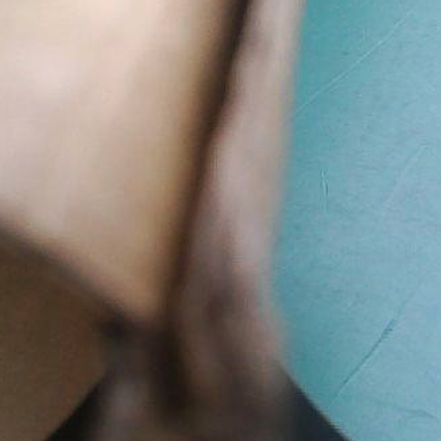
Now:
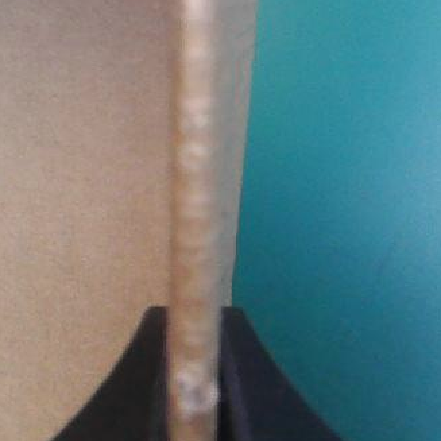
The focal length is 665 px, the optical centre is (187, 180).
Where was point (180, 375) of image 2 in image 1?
moved
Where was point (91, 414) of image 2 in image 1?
on the gripper
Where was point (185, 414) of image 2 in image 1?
moved
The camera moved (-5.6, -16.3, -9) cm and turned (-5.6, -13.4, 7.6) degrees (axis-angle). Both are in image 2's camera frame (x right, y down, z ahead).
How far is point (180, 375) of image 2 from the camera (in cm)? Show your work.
Same point in image 1: it moved, so can't triangulate
Estimated depth ≈ 9.0 cm
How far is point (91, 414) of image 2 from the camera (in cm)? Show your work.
Same point in image 1: it moves with the camera, so can't triangulate
Estimated depth ≈ 8.3 cm
